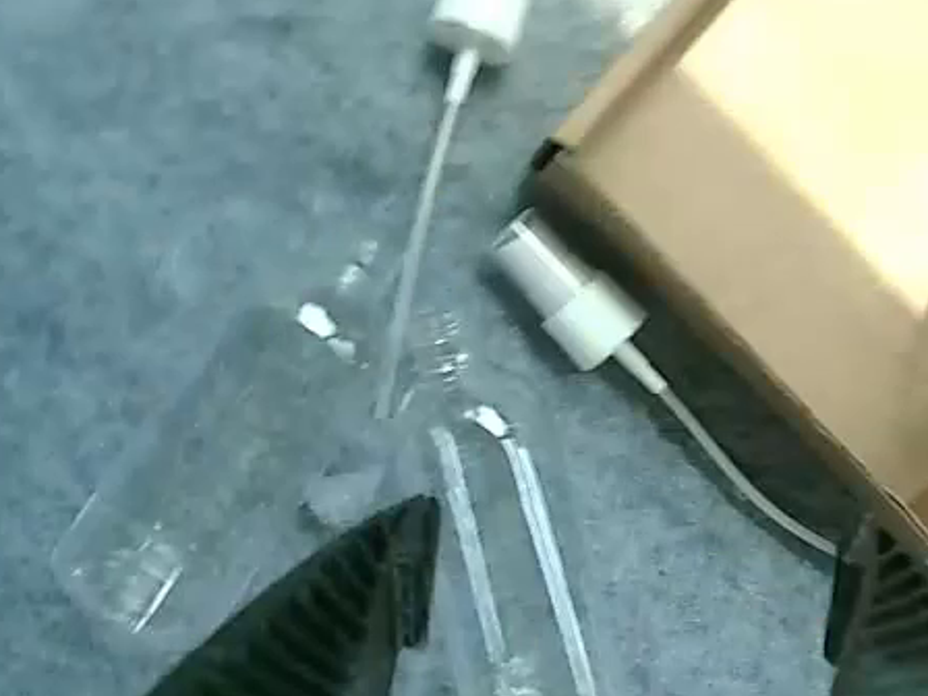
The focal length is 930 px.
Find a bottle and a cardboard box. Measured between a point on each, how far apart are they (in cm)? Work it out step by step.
Bottle: pixel (195, 516), depth ≈ 24.5 cm
Cardboard box: pixel (829, 108), depth ≈ 26.6 cm
Gap across the image ≈ 20.6 cm
Depth gap = 26.6 - 24.5 = 2.1 cm
Total distance = √(gap across the image² + depth gap²) = √(20.6² + 2.1²) = 20.7 cm
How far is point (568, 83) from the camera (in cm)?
25.8
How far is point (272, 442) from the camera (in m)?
0.247
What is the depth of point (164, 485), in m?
0.244
